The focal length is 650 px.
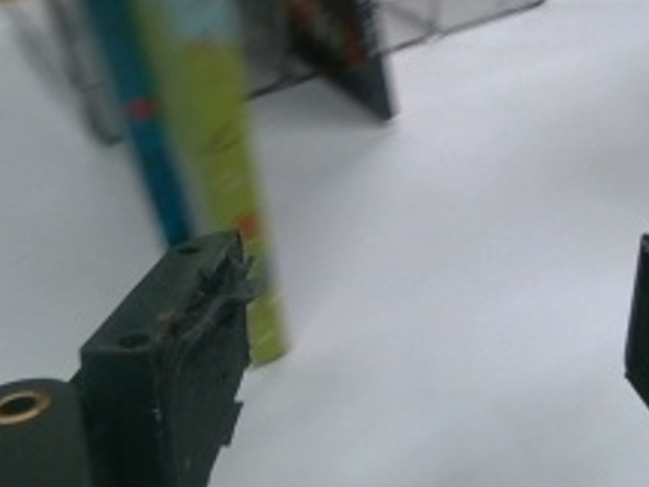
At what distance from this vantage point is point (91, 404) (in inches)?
2.89

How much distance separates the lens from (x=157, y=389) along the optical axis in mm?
73

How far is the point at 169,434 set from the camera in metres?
0.075

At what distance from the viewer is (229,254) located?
103mm

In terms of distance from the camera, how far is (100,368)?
0.072m

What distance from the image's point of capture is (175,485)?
0.251ft

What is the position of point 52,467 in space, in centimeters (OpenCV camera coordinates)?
(-2.5, 2.0, 6.1)

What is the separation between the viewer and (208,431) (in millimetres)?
88

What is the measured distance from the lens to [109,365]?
7.2 centimetres

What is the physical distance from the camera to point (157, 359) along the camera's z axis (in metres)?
0.072
